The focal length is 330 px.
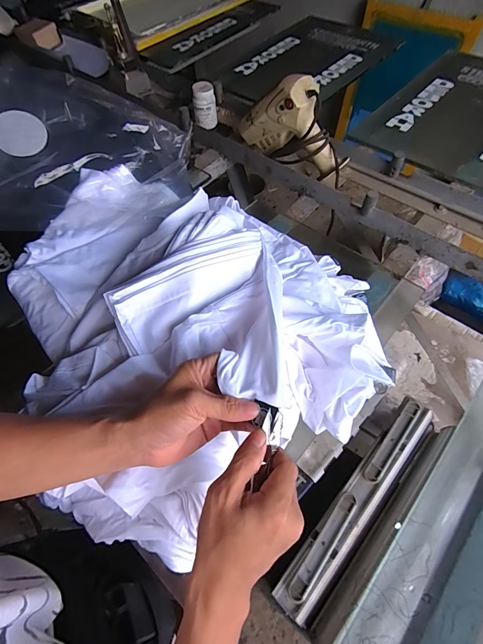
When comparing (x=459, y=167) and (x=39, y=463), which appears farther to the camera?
(x=459, y=167)

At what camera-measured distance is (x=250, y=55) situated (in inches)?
46.71

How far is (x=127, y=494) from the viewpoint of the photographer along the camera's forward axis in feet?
1.058

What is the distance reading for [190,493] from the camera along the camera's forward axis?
372 mm

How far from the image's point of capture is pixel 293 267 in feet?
1.870

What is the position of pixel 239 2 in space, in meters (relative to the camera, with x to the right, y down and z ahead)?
(-0.009, -1.418, 1.484)

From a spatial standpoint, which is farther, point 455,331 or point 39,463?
point 455,331

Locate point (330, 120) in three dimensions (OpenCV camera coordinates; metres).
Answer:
(0.563, -1.279, 2.125)

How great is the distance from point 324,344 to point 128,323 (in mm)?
265

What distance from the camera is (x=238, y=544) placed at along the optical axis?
0.254 meters

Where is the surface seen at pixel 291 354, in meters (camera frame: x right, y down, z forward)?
(0.073, 0.048, 0.487)

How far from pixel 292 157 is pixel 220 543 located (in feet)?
2.562

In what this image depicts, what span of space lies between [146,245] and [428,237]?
52.5 cm

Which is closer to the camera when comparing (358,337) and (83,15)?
(358,337)

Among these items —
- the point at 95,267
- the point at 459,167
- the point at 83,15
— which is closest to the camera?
the point at 95,267

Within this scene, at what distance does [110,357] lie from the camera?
0.430 m

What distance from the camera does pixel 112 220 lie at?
0.599 metres

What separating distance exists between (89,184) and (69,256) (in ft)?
0.510

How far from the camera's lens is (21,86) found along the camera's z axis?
26.81 inches

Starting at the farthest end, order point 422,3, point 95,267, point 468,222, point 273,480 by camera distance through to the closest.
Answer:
point 422,3 → point 468,222 → point 95,267 → point 273,480

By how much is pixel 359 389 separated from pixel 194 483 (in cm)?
23.8

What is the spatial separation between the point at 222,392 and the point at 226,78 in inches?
48.15

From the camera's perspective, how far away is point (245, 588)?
10.39 inches
